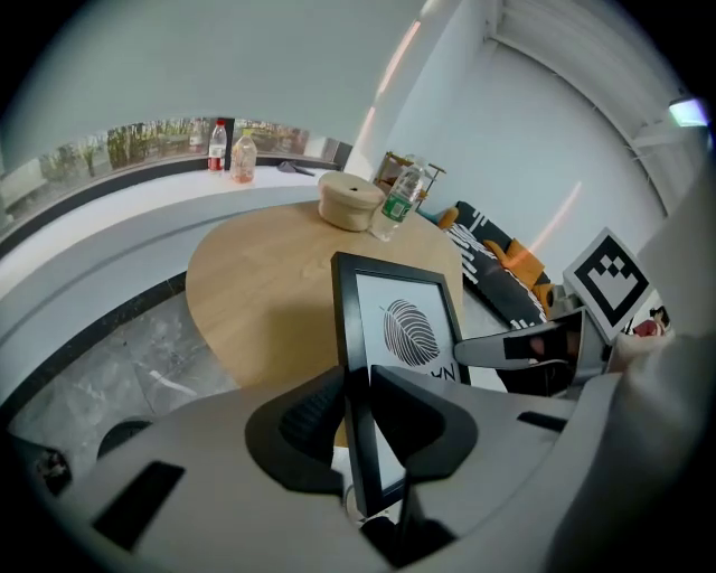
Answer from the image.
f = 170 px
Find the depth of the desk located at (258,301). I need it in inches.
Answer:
8.2 in
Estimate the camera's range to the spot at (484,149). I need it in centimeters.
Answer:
148.3 cm
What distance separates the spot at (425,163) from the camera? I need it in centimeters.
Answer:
34.1 cm
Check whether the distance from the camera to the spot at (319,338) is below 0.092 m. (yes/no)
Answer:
no
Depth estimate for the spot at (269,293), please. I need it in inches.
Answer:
8.7 in
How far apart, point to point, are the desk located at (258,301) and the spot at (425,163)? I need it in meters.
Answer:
0.451 m
